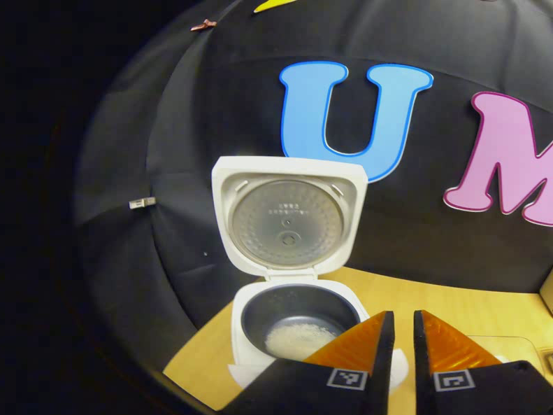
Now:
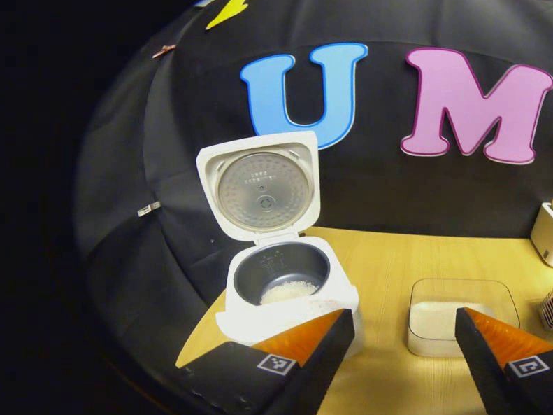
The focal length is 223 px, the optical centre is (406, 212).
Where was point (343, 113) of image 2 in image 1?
[391, 148]
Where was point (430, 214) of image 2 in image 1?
[452, 265]
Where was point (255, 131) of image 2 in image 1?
[282, 145]
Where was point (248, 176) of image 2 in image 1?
[275, 205]
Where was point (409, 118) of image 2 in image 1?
[459, 168]
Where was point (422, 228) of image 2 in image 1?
[440, 277]
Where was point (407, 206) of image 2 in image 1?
[432, 255]
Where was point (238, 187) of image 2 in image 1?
[258, 215]
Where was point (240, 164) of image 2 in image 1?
[268, 189]
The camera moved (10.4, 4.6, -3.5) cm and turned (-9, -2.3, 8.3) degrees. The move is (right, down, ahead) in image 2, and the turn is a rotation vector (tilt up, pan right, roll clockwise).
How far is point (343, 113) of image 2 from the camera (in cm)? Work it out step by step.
In image 1: (391, 148)
Lens distortion: too large to triangulate
Estimated depth ≈ 45.7 cm
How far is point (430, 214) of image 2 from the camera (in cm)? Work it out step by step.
In image 1: (452, 265)
Lens distortion: too large to triangulate
Estimated depth ≈ 66.9 cm
